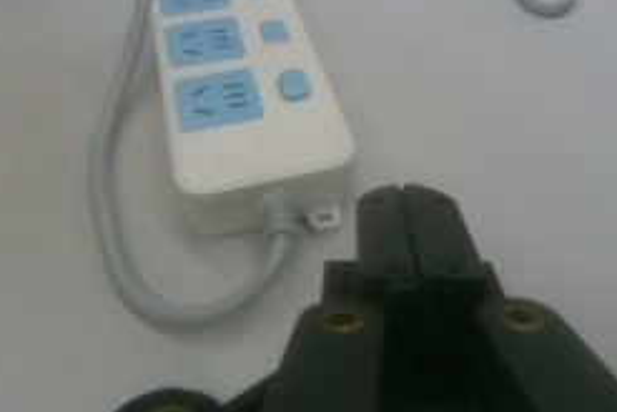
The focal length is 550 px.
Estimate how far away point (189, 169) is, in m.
0.201
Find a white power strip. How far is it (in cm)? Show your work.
Location: (259, 131)
Edge pixels: (167, 111), (329, 88)
Size in the image = sqrt((329 - 167)^2 + (111 - 88)^2) = 164 px
Physical size: about 6.7 cm
Distance from the camera = focal length * physical size / size in the image = 550 * 6.7 / 164 = 22.5 cm
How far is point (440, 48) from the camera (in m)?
0.301
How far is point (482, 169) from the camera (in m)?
0.246
